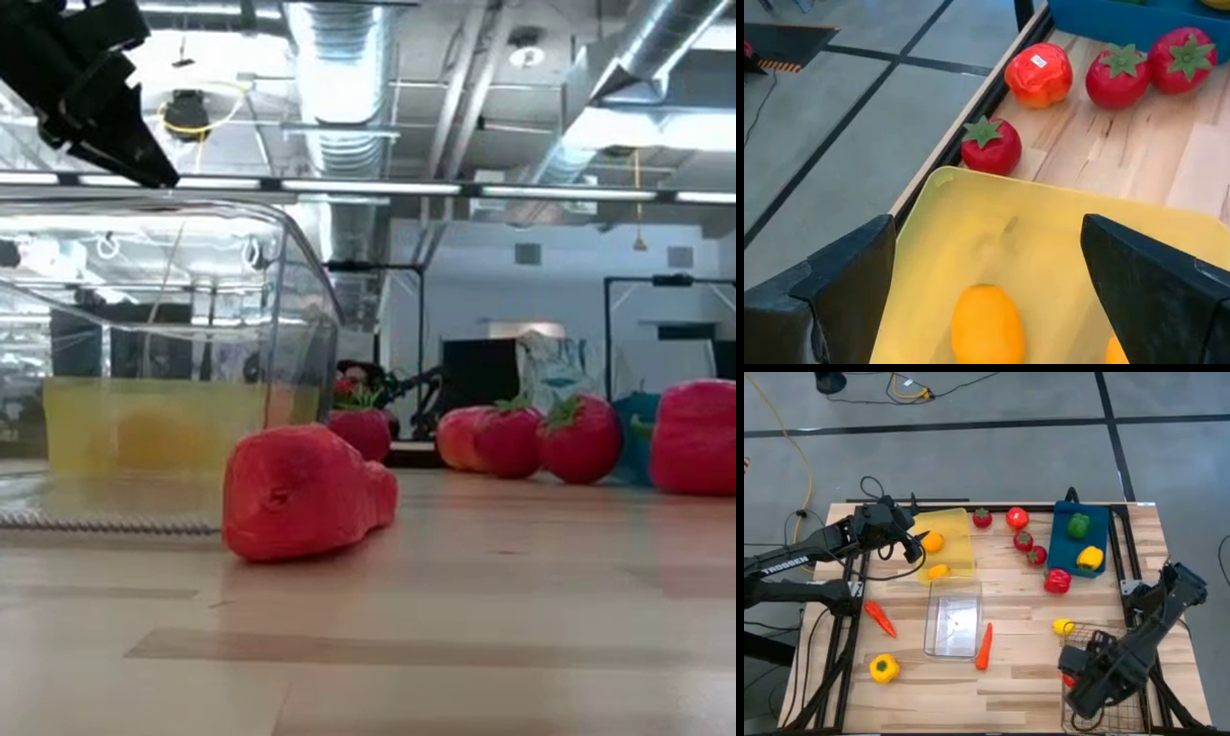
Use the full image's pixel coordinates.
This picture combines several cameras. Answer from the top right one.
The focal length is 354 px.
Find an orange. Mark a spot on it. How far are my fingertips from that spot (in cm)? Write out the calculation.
Where the fingertips would meet: pixel (988, 233), depth ~ 11.0 cm
Orange: pixel (988, 323), depth ~ 27.4 cm
Ahead = object depth - fingertip depth = 27.4 - 11.0 = 16.4 cm
Right of the fingertips ~ 1.6 cm
Down from the fingertips ~ 9.9 cm
Straight-line distance = sqrt(ahead**2 + right**2 + down**2) = sqrt(16.4**2 + 1.6**2 + 9.9**2) = 19.2 cm
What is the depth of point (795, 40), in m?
2.689
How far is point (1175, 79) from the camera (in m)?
0.378
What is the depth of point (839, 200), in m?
1.621
